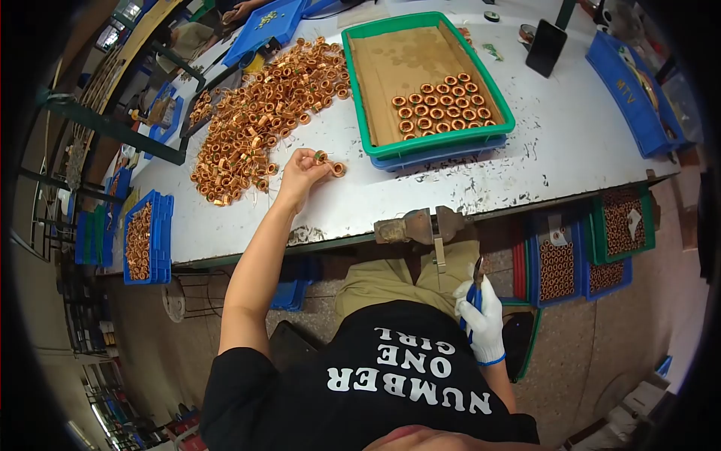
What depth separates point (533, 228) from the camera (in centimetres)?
77.6

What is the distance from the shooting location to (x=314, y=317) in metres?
1.201

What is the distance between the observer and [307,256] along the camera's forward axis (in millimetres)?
1071

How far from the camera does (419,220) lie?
0.320 metres

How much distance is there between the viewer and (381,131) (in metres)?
0.371

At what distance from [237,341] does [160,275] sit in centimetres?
58.7

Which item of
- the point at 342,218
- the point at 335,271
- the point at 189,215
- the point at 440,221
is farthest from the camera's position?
the point at 335,271

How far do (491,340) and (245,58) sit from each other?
1.019m

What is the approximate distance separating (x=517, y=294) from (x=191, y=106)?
5.692ft

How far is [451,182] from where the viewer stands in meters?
0.400

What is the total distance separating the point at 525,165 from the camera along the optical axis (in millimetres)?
364

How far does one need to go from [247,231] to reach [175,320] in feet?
3.636

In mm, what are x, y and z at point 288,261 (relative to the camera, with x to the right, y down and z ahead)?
(-362, 172, 1049)

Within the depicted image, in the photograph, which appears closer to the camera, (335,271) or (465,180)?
(465,180)

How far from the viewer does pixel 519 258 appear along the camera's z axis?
870 millimetres

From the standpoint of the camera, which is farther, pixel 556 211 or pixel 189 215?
pixel 556 211

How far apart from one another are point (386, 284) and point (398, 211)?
237mm

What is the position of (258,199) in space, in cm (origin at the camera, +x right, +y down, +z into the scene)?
(-25.2, -6.2, 50.8)

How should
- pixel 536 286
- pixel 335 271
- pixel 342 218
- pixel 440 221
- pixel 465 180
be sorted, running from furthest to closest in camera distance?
pixel 335 271 → pixel 536 286 → pixel 342 218 → pixel 465 180 → pixel 440 221

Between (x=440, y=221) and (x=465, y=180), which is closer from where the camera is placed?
(x=440, y=221)

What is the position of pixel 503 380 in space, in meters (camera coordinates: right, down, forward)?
(0.247, 0.274, 0.285)

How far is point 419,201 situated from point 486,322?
0.236 m

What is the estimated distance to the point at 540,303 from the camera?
2.182 feet
